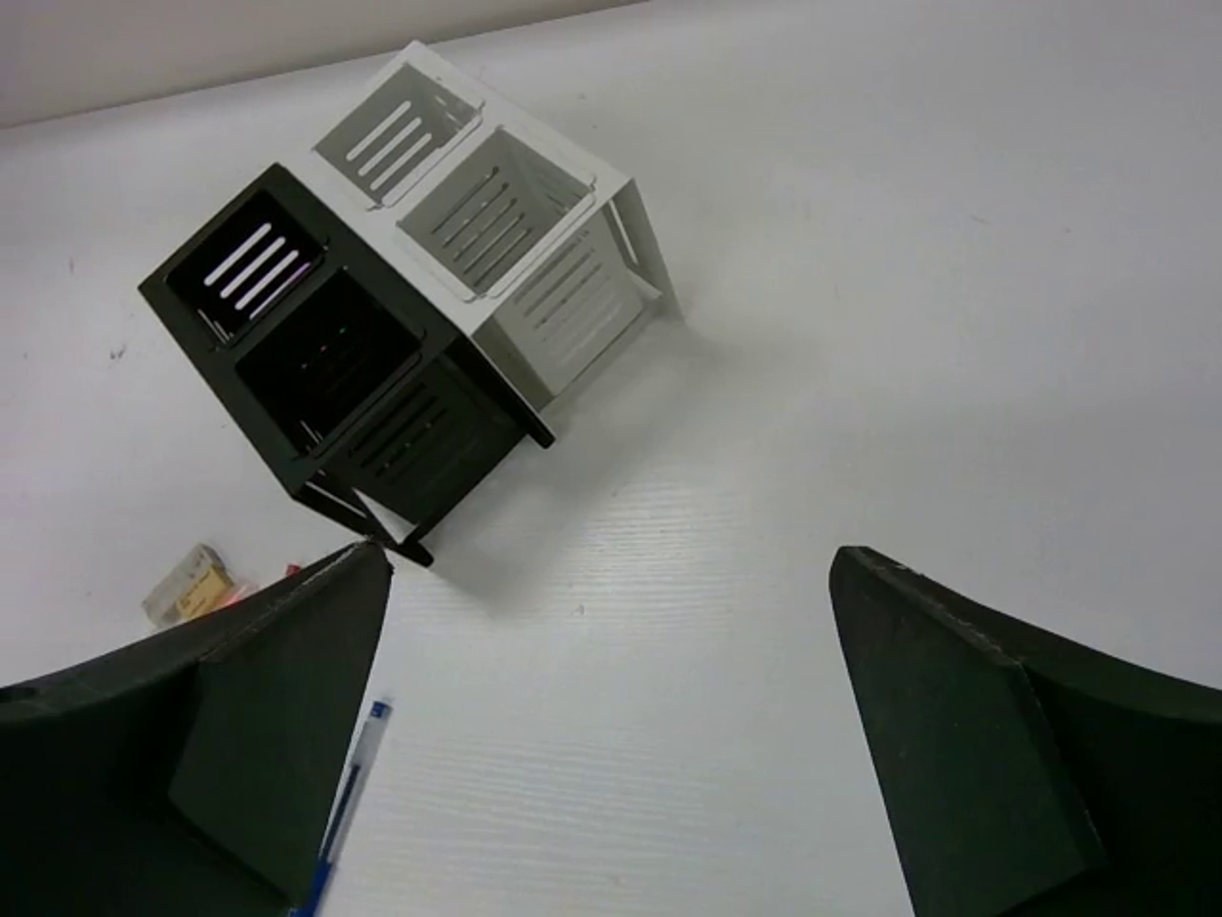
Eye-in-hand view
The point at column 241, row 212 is 127 mm above the tabletop.
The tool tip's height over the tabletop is 253 mm.
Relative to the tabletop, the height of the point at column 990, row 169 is 0 mm.
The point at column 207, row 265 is 118 mm above the tabletop.
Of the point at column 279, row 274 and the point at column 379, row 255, the point at column 379, row 255 is higher.
